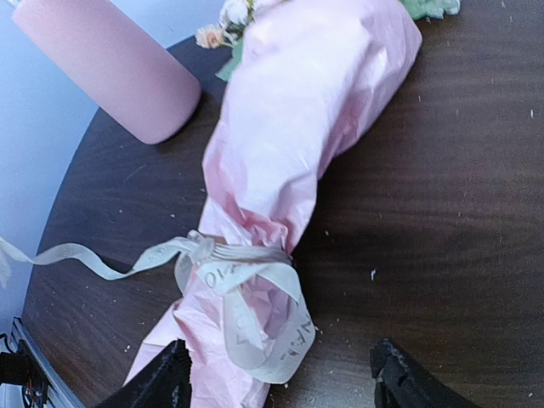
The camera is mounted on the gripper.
**Question:** How much should the claw move across and up or down to aim at the crinkled pink paper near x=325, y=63? Answer in inches. Format: JSON Count left and down as positive.
**Answer:** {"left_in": -1.1, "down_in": -3.9}

**Question:** After going 9.4 inches forward, am I still short of the crinkled pink paper? Format: JSON
**Answer:** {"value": false}

